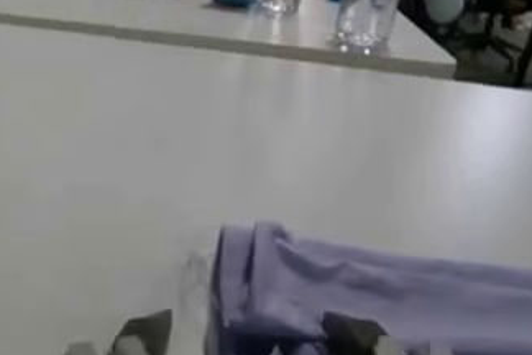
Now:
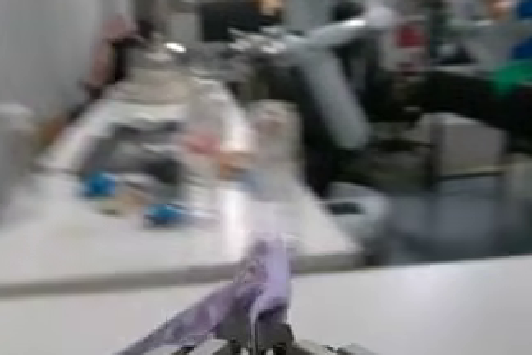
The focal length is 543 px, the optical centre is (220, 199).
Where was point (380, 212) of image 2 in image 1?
hidden
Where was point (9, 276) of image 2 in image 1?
[48, 14]
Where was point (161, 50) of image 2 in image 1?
out of view
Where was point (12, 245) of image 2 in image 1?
out of view
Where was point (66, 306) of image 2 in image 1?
[106, 46]
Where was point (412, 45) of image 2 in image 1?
out of view
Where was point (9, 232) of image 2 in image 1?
out of view
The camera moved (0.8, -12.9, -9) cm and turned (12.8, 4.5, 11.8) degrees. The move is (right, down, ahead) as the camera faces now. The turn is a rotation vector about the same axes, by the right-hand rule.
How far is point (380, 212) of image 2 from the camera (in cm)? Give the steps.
In image 1: hidden, so can't triangulate
Estimated depth ≈ 238.9 cm
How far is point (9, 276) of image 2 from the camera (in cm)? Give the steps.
In image 1: (48, 14)
Lens distortion: small
Without the rotation = (48, 14) rotated by (-12.8, -4.5, -11.8) degrees = (-14, 180)
Shift in y = 180 - 276 = -96 px
Pixels from centre = 180 - 199 = -19 px
Depth = (focal length · move down - pixels from centre · move ahead) / shift = (543 · (-12.9) - (-19) · (-9)) / (-96) = (-7004.7 - 171) / (-96) = -7175.7 / (-96) = 74.7 cm
